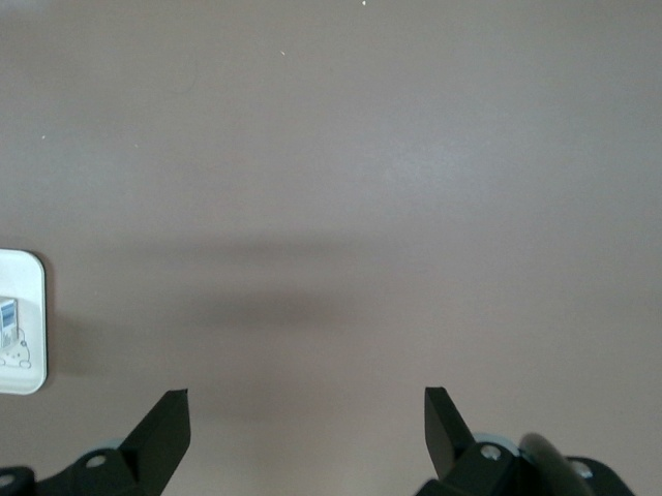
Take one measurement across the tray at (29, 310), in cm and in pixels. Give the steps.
True span ≈ 22.2 cm
Opposite edges: (23, 251), (23, 394)
Span in the image = 394 - 251 = 143 px
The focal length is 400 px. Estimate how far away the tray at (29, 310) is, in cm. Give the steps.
Distance = focal length · true span / span in the image = 400 · 22.2 / 143 = 62.1 cm
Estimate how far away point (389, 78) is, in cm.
52.5
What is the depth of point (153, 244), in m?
0.575
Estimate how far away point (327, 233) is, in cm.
55.7
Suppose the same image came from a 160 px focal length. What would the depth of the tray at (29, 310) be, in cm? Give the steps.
Distance = focal length · true span / span in the image = 160 · 22.2 / 143 = 24.8 cm
